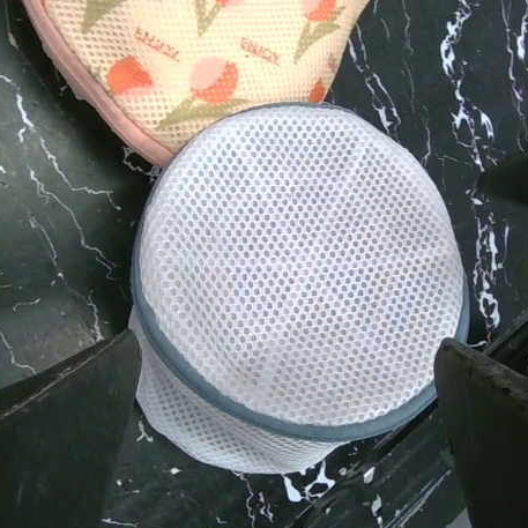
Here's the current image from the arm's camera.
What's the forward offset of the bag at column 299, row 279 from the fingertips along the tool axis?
5.9 cm.
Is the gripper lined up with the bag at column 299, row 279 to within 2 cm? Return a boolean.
False
